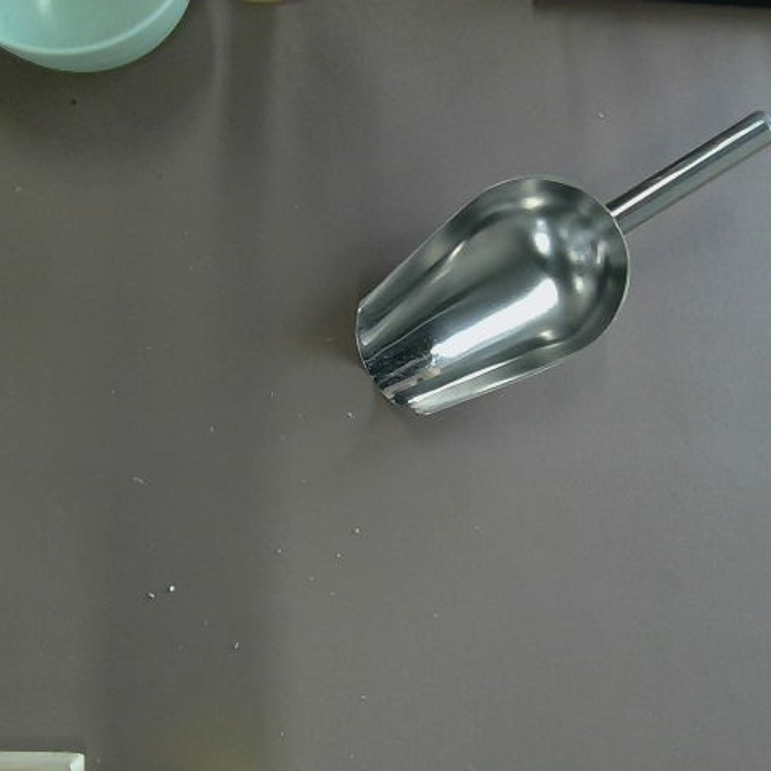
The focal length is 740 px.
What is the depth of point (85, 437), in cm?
40.1
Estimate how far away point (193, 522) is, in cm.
39.9
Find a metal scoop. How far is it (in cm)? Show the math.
Location: (500, 312)
Endpoints: (533, 179), (611, 321)
Size in the image = sqrt((611 - 533)**2 + (321 - 179)**2) = 162 px
Actual size ~ 8.4 cm
Depth = focal length * actual size / size in the image = 740 * 8.4 / 162 = 38.4 cm
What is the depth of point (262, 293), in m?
0.413
